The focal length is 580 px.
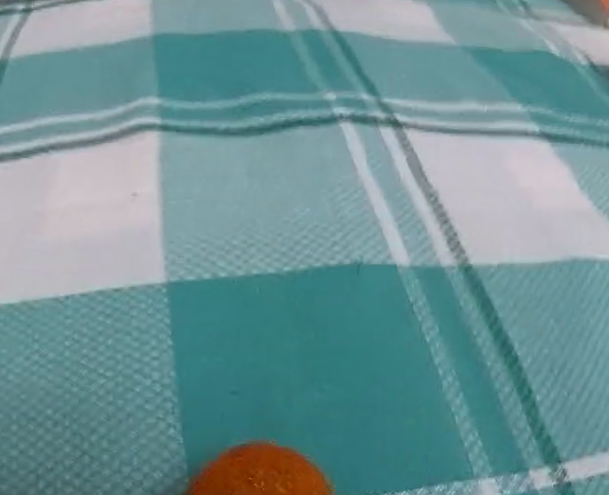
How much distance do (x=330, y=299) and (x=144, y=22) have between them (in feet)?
0.718

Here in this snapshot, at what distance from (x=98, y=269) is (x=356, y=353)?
81 millimetres

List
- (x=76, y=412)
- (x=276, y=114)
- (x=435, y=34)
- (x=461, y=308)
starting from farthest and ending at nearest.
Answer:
(x=435, y=34)
(x=276, y=114)
(x=461, y=308)
(x=76, y=412)

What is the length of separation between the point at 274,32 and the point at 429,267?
0.586 ft

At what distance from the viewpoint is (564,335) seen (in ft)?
0.559

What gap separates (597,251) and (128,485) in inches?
7.13

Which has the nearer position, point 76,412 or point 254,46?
point 76,412

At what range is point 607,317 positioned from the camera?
17.9 centimetres

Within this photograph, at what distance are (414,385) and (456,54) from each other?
0.225 metres

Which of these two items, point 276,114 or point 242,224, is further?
point 276,114

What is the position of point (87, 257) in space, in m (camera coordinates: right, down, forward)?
(-0.066, 0.002, 0.172)

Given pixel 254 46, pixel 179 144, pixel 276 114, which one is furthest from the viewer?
pixel 254 46

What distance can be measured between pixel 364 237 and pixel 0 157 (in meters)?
0.143

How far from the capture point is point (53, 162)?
8.14 inches

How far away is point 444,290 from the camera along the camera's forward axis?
0.583ft

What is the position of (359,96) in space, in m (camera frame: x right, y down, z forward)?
(0.025, -0.069, 0.257)

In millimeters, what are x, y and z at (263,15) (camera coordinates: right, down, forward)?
(-21, -135, 319)

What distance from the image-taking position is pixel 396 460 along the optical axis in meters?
0.134

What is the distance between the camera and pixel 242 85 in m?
0.254

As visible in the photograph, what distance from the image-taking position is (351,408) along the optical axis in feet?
0.470

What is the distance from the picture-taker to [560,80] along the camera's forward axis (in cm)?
31.1

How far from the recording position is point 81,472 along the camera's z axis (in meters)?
0.123

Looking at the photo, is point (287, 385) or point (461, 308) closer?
point (287, 385)
